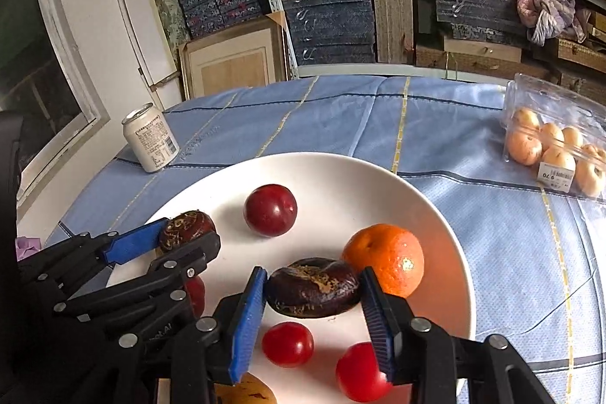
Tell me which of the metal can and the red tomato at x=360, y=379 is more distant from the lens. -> The more distant is the metal can.
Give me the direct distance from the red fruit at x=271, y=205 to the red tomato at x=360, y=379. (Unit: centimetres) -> That's roughly 12.7 cm.
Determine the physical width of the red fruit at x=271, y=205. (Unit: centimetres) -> Around 4.0 cm across.
